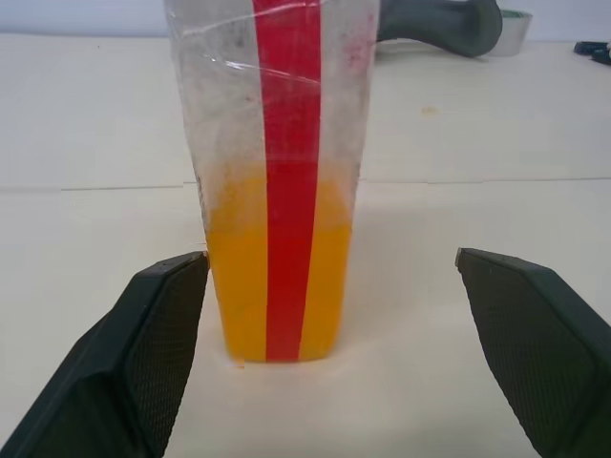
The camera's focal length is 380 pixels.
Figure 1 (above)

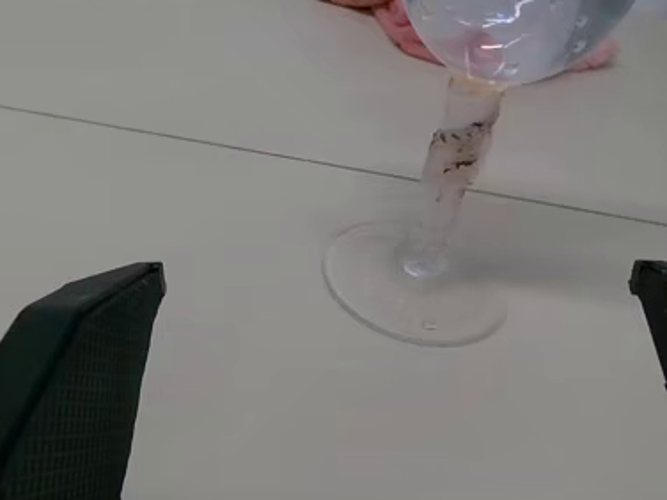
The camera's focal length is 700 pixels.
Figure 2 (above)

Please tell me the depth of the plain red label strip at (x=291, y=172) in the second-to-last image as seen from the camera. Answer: 94 mm
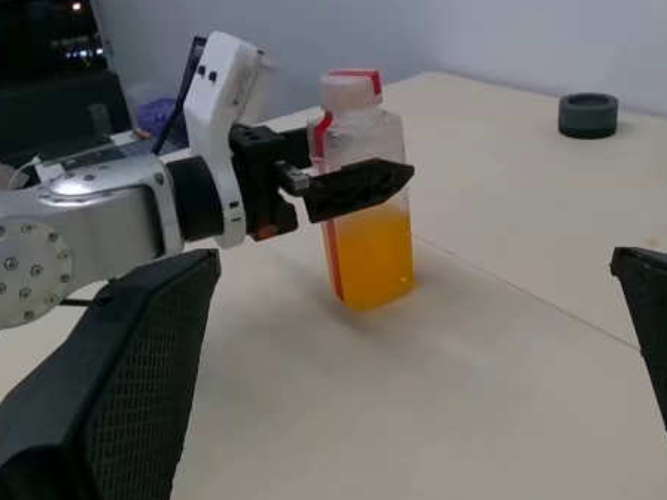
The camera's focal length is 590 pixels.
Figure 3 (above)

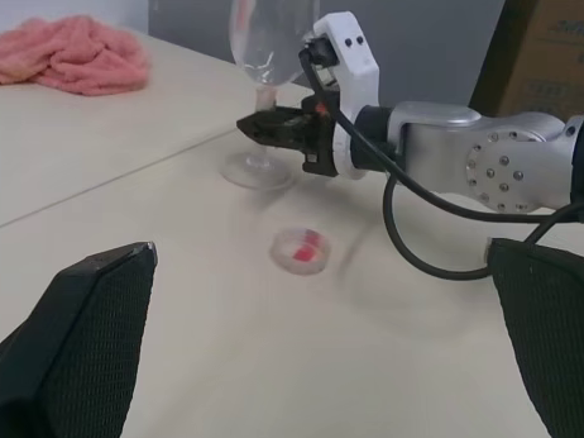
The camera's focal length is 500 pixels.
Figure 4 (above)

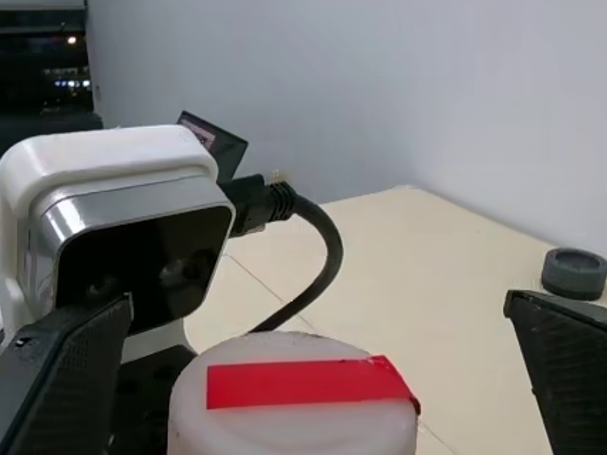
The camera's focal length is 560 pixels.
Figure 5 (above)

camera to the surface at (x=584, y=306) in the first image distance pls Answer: 66 mm
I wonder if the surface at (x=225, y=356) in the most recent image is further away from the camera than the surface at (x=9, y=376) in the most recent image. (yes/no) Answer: yes
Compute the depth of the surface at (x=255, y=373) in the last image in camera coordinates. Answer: 98 mm
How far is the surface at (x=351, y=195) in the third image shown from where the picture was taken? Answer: 338 mm
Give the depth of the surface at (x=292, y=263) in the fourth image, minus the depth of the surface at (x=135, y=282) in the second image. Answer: 244 mm
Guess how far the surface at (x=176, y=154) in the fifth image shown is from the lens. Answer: 129 mm
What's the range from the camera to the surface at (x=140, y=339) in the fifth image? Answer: 149 mm
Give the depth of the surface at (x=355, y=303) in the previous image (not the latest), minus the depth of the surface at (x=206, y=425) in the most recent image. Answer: 232 mm
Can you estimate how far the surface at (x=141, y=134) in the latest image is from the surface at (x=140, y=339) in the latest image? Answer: 55 mm
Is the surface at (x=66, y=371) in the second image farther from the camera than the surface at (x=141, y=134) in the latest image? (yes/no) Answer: no
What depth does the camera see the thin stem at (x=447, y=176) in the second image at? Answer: 236 mm
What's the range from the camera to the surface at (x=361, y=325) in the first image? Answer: 152 mm
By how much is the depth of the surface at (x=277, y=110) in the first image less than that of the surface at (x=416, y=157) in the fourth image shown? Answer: 250 mm
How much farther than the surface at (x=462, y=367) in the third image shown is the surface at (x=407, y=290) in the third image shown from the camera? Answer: 72 mm
